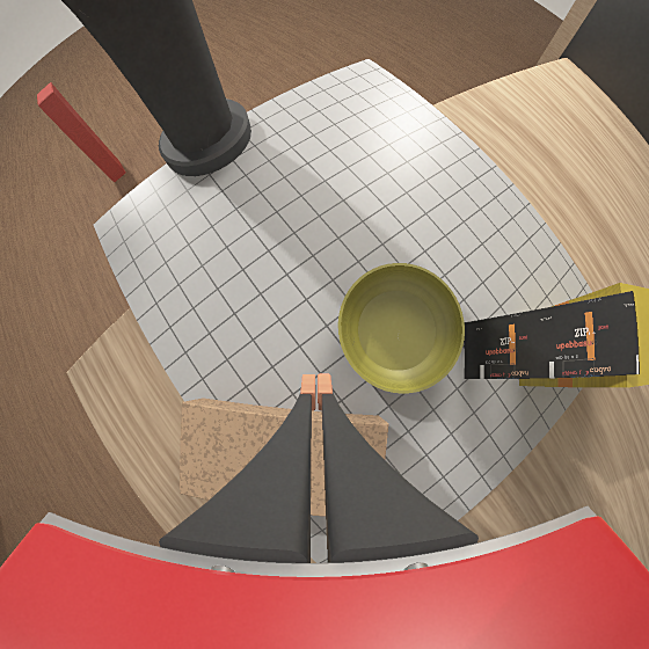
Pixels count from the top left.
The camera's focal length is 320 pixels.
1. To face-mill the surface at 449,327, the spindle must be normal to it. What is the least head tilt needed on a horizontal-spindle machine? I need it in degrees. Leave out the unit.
40
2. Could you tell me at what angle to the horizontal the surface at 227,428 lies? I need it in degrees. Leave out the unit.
0
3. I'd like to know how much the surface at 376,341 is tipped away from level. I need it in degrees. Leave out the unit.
0
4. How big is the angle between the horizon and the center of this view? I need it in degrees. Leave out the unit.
81
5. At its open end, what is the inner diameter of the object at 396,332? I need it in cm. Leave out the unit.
8
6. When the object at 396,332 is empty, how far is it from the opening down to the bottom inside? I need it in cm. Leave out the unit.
2
